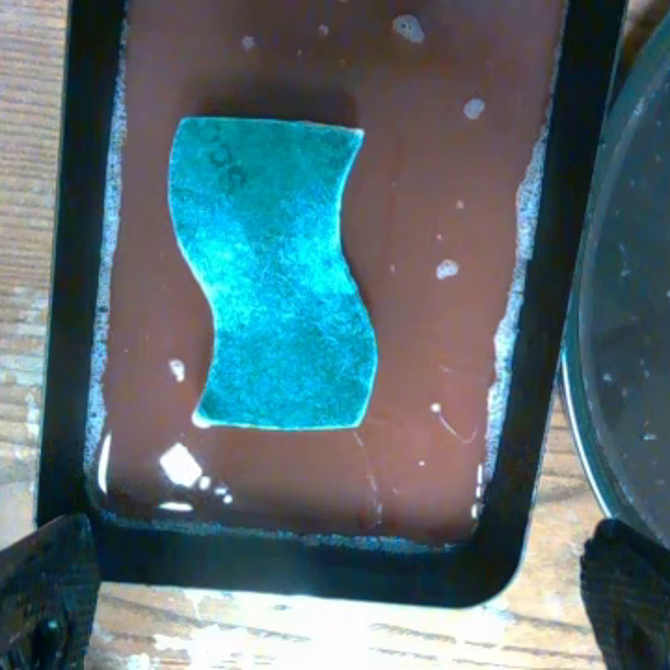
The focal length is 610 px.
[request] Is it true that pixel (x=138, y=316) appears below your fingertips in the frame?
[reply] no
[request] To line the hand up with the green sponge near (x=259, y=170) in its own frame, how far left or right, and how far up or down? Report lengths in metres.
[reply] left: 0.030 and up: 0.029
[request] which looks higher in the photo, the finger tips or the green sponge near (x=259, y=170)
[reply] the green sponge near (x=259, y=170)
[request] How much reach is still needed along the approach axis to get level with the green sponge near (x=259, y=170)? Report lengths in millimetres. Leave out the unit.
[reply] 154
